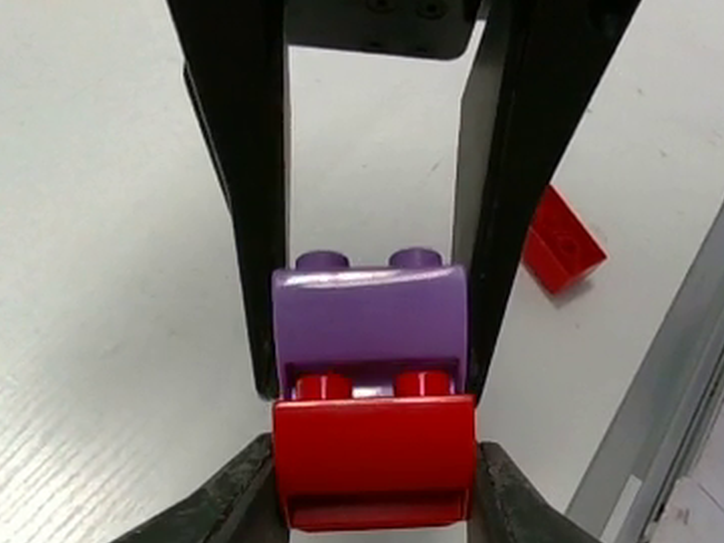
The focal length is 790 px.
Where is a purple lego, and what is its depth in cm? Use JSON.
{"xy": [369, 322], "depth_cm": 12.9}
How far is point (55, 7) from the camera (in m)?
0.404
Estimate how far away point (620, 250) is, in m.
0.464
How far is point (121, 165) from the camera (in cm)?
38.0
